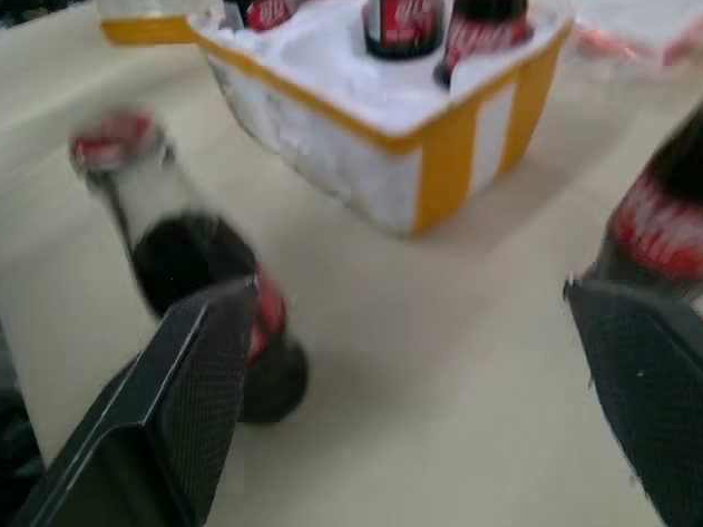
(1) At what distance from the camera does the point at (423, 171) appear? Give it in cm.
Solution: 27.1 cm
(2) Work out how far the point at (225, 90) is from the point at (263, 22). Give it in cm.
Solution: 6.4 cm
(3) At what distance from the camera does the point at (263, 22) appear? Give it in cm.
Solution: 34.6 cm
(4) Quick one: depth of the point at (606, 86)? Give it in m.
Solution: 0.404 m
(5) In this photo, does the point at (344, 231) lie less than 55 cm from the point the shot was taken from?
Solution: yes
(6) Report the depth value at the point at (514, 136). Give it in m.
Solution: 0.326 m
